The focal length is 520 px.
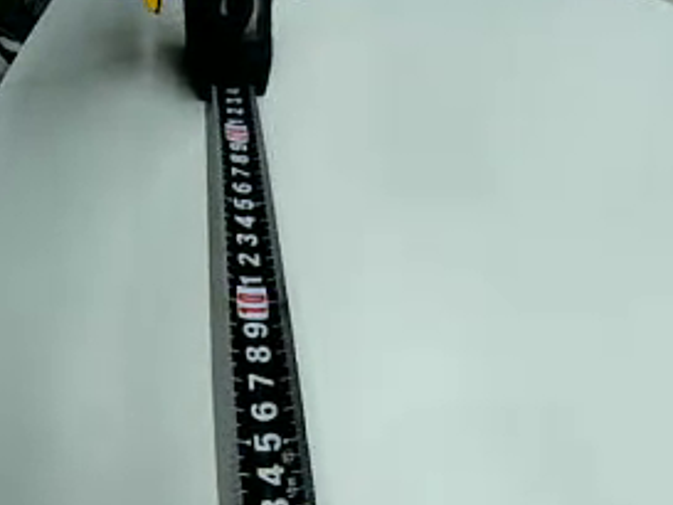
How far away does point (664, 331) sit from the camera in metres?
0.202

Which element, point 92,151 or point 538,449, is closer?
point 538,449

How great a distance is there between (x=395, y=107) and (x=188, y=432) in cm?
20.1

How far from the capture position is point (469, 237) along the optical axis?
0.722ft

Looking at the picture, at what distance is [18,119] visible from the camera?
262mm

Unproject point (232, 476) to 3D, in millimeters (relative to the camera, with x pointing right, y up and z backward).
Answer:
(-30, -66, -142)

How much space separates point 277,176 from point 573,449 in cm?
16.6

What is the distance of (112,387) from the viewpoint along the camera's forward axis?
0.530 feet

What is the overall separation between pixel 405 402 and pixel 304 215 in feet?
0.295

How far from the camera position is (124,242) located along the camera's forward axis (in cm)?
20.3

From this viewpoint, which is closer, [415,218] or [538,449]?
[538,449]

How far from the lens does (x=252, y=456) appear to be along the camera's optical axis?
143 mm

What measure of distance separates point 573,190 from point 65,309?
0.797 ft

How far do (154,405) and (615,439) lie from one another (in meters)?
0.168

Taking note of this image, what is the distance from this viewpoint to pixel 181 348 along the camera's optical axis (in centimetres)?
17.4

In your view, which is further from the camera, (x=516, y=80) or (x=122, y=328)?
(x=516, y=80)

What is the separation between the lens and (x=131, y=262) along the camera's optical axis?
0.646 feet

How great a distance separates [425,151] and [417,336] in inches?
4.21

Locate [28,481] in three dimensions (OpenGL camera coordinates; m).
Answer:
(-0.101, -0.071, -0.137)

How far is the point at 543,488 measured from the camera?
0.503 feet

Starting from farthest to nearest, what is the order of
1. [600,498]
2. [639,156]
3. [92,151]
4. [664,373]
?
1. [639,156]
2. [92,151]
3. [664,373]
4. [600,498]

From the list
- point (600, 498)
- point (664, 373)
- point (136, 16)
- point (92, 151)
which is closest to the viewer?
point (600, 498)

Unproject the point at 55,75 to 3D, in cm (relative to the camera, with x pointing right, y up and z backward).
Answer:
(-17.7, 12.6, -29.5)
